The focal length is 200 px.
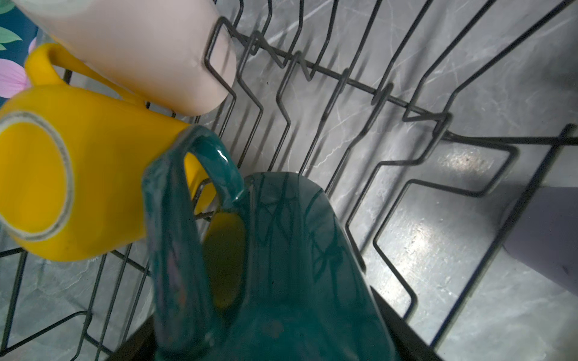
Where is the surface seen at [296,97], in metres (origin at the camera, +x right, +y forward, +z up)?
(0.017, 0.182, 0.072)

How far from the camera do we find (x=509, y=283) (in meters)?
0.169

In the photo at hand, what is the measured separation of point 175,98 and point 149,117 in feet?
0.077

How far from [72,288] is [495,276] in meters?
0.451

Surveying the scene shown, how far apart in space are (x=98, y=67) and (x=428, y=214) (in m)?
0.244

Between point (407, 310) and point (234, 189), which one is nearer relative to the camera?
point (234, 189)

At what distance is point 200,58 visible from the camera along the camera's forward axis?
11.6 centimetres

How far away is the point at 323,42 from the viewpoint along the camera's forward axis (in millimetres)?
175

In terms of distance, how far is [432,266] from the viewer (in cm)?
17.8

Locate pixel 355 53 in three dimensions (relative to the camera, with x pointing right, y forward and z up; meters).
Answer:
(0.067, 0.171, 0.103)

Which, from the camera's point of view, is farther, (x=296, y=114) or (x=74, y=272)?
(x=74, y=272)

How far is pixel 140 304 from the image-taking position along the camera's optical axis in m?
0.235

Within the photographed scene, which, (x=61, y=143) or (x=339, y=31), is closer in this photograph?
(x=61, y=143)

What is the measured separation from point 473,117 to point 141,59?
9.13 inches

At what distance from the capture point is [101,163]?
0.089m

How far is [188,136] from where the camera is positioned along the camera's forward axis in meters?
0.076

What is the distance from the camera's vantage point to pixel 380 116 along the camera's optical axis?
17.3 centimetres

